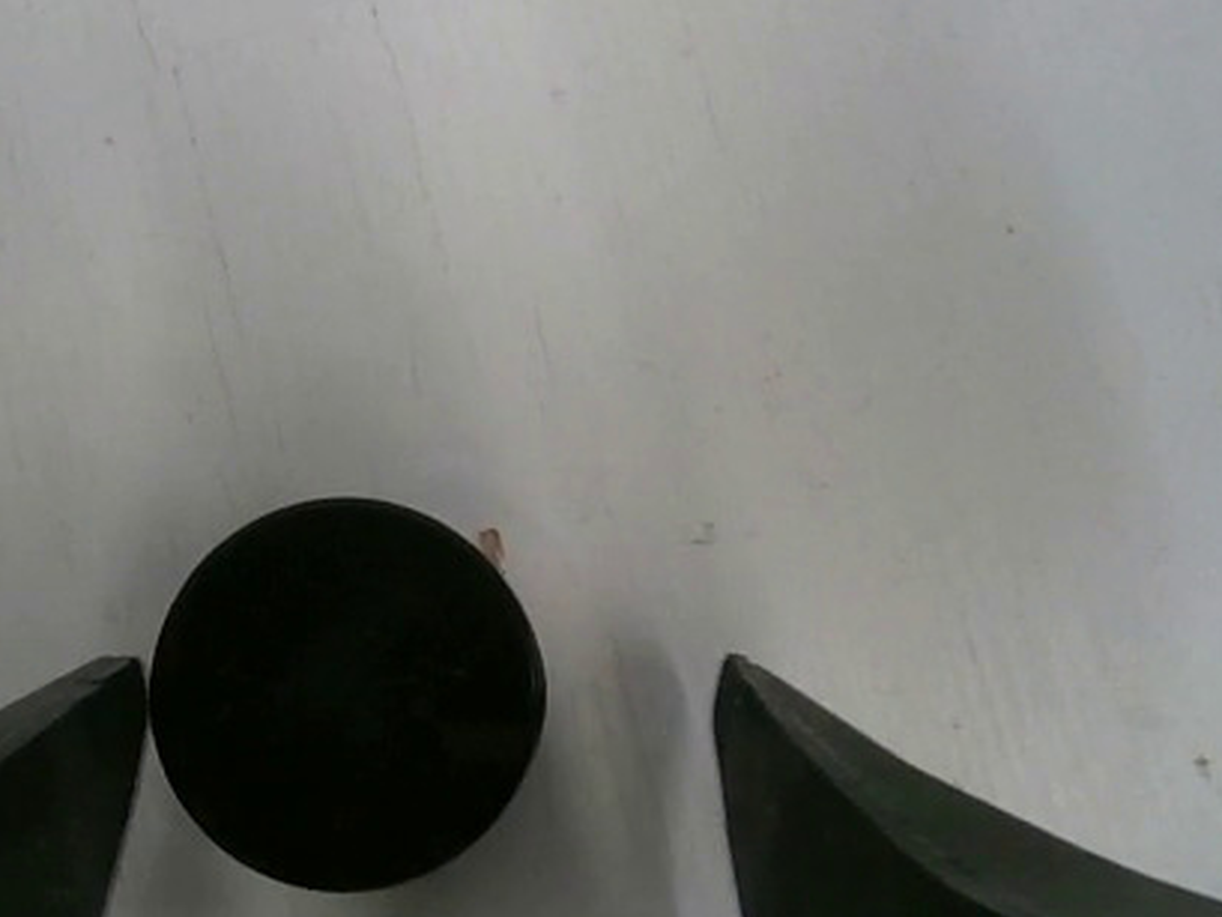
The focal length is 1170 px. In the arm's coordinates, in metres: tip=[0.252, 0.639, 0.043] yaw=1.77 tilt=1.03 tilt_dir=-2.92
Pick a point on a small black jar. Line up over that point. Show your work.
Small black jar: at (351, 694)
Going straight down, the gripper lands at: (426, 691)
Error right in the picture: about -0.007 m
Error up in the picture: about -0.001 m
Picture right, in the arm's axes = (cos(yaw), sin(yaw)) = (cos(1.77), sin(1.77)) = (-0.198, 0.980)
Picture up, in the arm's axes = (-sin(yaw), cos(yaw)) = (-0.980, -0.198)
Move = error right * picture right + error up * picture up = -0.007 * (-0.198, 0.980) + (-0.001) * (-0.980, -0.198) = (0.002, -0.007) m
New position = tip + move = (0.252, 0.639) + (0.002, -0.007) = (0.254, 0.632) m
Length of the move = sqrt(0.002^2 + (-0.007)^2) = 0.007 m
Lined up to begin with (within 0.02 m)? 0.007 < 0.02, so yes
